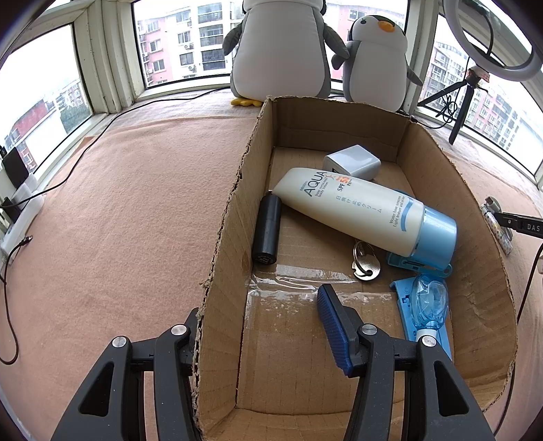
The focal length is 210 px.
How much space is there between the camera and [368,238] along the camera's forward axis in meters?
0.13

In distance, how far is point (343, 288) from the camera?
0.13 meters

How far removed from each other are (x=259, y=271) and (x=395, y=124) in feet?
0.69

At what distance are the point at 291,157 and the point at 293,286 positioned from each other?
138 mm

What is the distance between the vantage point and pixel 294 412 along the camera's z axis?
0.08 metres

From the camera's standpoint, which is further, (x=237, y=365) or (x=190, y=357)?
(x=237, y=365)

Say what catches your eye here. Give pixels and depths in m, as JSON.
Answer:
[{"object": "tube", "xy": [361, 212], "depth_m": 0.130}, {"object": "white charger", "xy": [352, 161], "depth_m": 0.174}, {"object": "black cylinder", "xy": [268, 229], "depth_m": 0.142}, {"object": "box", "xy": [230, 238], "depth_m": 0.092}, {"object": "blue packet", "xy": [425, 303], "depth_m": 0.104}]

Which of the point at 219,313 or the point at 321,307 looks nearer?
the point at 219,313

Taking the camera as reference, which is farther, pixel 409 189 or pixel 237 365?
pixel 409 189

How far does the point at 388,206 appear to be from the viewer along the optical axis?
12.4 centimetres

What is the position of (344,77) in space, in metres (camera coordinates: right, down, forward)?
(0.136, -0.272, 0.317)

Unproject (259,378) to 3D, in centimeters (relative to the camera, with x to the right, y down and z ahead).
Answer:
(-0.7, 8.7, 9.4)

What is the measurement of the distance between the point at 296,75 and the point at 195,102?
0.683 ft

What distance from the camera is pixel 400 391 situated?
0.08 metres

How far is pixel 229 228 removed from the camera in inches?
3.62

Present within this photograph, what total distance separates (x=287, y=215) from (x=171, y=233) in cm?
9.7

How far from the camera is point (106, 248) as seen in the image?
15.1 centimetres

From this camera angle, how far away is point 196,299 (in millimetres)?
129
